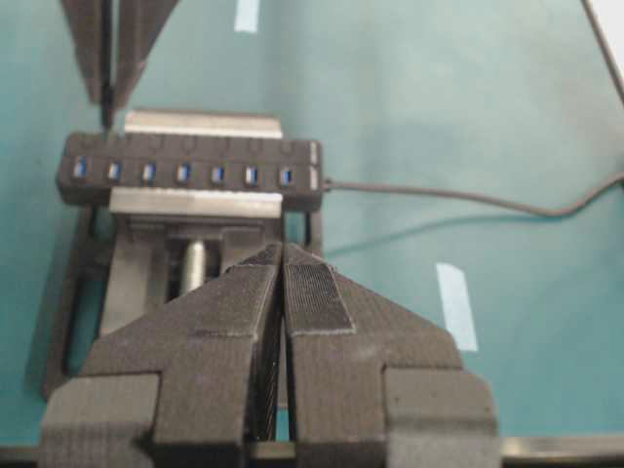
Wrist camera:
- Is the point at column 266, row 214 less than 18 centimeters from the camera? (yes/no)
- No.
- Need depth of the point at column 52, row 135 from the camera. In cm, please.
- It's 45 centimeters away.
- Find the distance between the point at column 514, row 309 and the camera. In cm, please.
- It's 40 centimeters away.
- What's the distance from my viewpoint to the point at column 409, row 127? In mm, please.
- Maybe 480 millimeters.
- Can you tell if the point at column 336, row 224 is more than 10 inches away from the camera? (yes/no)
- Yes.
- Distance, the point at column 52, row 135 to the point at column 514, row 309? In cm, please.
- 34 centimeters or so.
